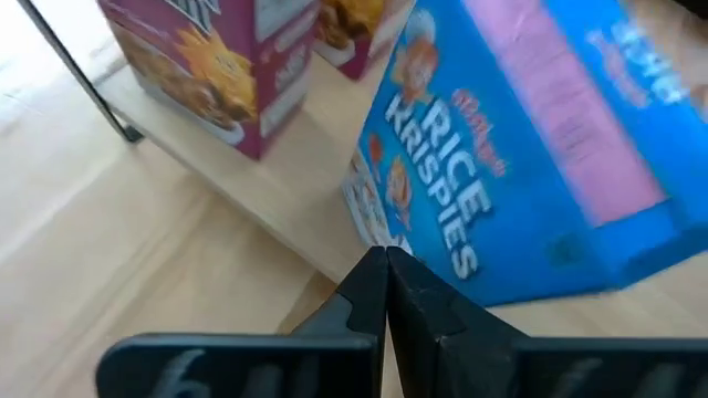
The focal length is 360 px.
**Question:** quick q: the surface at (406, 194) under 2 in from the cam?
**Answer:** no

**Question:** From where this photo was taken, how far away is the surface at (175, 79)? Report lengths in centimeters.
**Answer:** 15.3 cm

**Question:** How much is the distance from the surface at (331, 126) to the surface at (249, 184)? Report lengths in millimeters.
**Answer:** 55 mm

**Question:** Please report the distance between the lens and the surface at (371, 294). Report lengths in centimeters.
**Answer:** 7.3 cm

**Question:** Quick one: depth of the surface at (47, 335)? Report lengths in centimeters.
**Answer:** 17.6 cm

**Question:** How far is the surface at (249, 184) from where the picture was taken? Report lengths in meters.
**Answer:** 0.178 m

